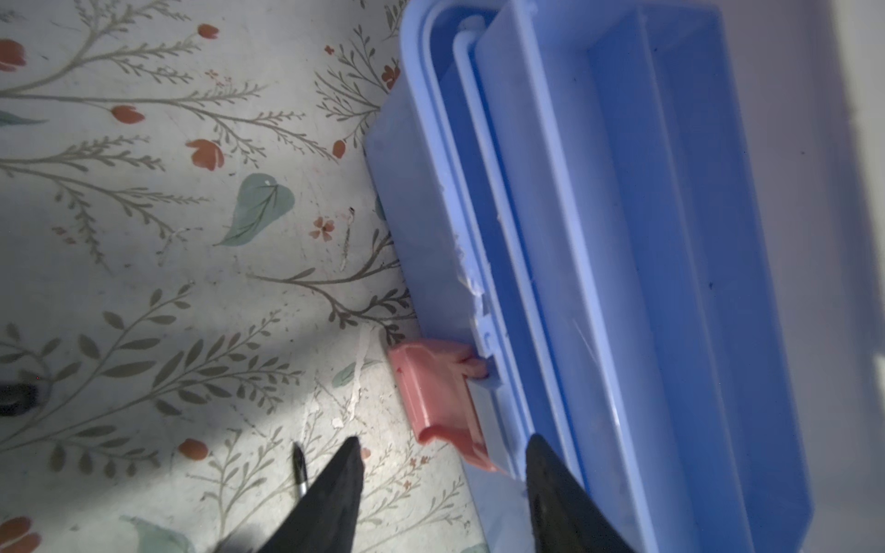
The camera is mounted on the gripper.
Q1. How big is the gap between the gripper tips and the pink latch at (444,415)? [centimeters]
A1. Looks like 3.4 centimeters.

